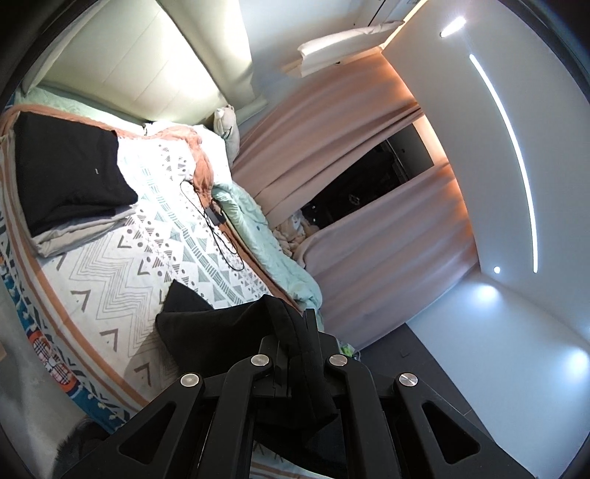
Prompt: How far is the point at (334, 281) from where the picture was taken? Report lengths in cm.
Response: 212.5cm

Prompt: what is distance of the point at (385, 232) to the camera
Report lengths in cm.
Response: 201.9cm

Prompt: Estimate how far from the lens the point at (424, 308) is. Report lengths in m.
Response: 2.331m

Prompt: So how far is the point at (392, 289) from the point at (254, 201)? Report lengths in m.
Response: 1.582m

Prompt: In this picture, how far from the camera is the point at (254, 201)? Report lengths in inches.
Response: 64.4in

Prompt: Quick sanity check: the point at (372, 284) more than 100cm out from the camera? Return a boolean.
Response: true

